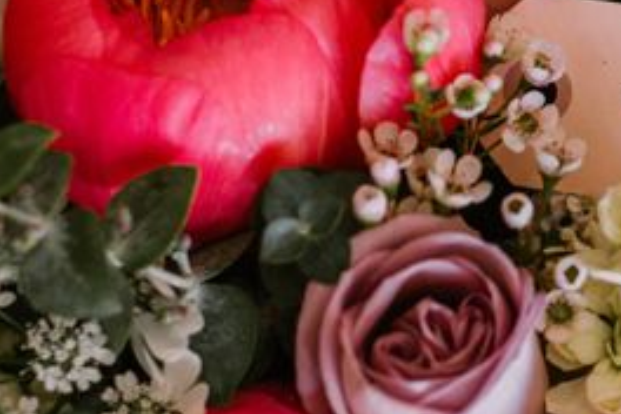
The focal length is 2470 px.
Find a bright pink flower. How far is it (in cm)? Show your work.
Pixel: (208, 19)
Edges: (5, 19), (481, 19)
Size in pixels = 481 - 5 = 476 px
Physical size: about 9.5 cm
Depth = focal length * physical size / size in pixels = 2470 * 9.5 / 476 = 49.3 cm
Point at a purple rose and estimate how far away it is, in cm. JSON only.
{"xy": [426, 346], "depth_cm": 48.1}
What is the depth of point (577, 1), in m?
0.523
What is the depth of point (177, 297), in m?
0.503
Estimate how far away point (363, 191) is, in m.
0.491
